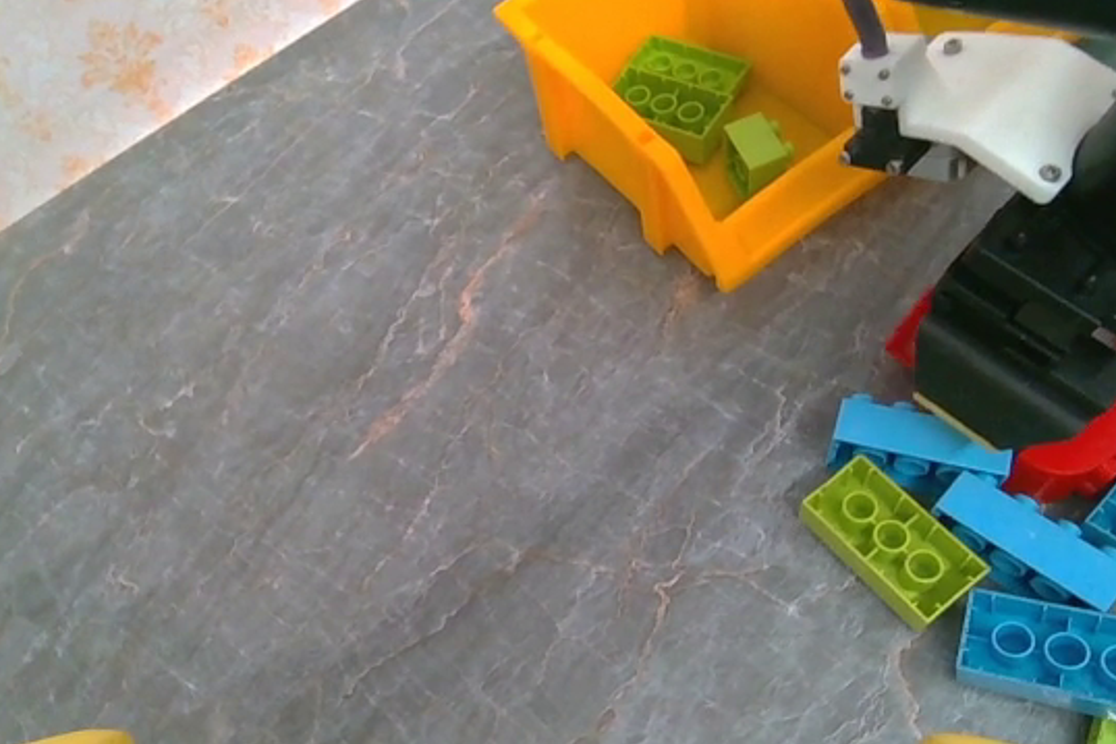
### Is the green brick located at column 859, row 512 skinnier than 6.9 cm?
Yes.

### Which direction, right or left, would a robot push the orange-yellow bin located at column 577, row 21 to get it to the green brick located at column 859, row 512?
Right.

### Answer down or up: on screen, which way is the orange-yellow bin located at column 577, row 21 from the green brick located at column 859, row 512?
Up.

